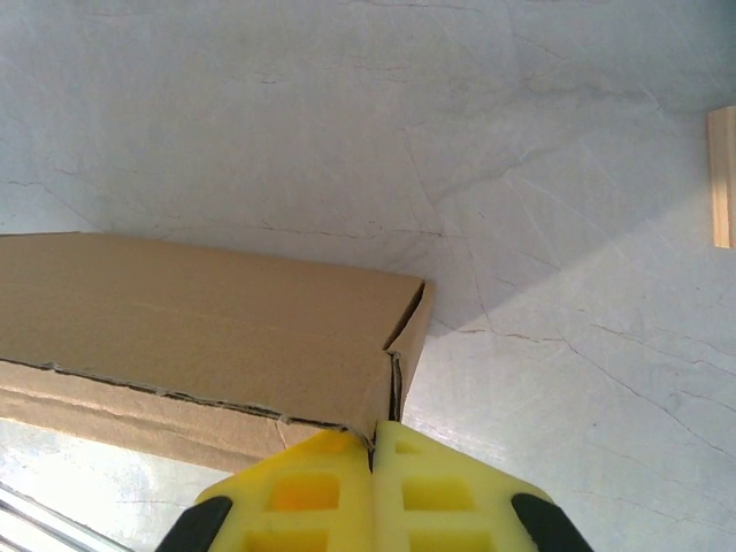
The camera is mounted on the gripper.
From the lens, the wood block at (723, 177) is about 0.19 m away.
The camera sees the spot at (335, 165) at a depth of 0.25 m.
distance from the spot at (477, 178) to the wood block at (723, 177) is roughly 0.10 m
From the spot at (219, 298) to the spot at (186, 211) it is 0.12 m.
